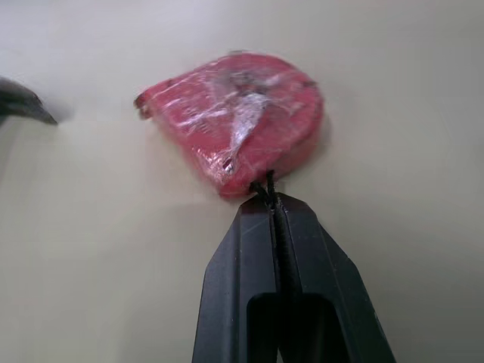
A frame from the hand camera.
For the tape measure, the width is 5.5 centimetres.
